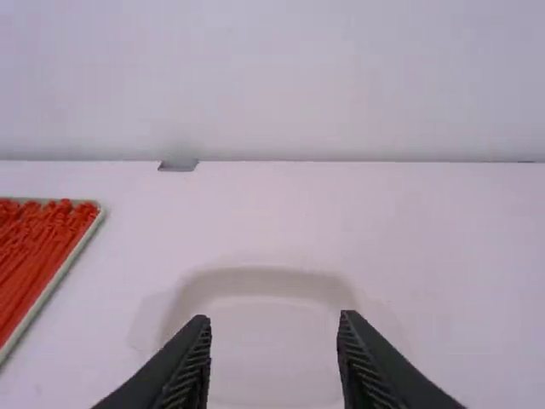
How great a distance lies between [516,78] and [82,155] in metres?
0.72

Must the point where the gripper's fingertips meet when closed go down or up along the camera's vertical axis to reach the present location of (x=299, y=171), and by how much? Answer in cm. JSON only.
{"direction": "up", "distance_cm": 9.4}

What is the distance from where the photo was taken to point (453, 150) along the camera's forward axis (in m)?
0.54

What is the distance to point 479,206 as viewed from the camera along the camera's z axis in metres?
0.46

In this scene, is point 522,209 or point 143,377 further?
point 522,209

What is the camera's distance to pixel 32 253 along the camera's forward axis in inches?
16.54

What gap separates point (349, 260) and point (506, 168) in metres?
0.33

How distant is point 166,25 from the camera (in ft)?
1.53

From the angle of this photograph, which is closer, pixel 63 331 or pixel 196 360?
pixel 196 360

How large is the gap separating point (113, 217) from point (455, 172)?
52.0cm

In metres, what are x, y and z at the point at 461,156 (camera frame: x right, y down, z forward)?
(0.310, -0.086, 0.548)

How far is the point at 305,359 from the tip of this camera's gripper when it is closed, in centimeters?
24.1

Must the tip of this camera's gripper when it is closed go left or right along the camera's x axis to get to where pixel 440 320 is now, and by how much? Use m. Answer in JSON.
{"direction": "right", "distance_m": 0.168}

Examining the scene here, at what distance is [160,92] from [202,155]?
0.408ft

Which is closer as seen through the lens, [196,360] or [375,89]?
[196,360]

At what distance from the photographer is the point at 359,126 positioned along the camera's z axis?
53.3 cm

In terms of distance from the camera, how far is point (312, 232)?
436 mm

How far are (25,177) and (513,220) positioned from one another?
0.76 metres

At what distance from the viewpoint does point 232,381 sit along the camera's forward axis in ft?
0.98

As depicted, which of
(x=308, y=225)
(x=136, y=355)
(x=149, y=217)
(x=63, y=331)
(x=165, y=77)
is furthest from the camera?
(x=165, y=77)

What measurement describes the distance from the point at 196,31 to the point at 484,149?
0.48 metres

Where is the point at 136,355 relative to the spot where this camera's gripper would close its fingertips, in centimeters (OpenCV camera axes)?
(-13.5, 11.0, 23.0)

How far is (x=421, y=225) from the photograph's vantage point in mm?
435

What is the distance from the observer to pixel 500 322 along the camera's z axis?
329 mm

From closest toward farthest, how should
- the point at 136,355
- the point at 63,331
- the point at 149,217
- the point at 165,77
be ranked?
the point at 136,355 → the point at 63,331 → the point at 149,217 → the point at 165,77

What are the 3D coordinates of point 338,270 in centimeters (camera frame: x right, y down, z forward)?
(7.5, 7.2, 38.8)

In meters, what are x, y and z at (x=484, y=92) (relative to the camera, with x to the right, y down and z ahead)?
(0.306, -0.168, 0.480)
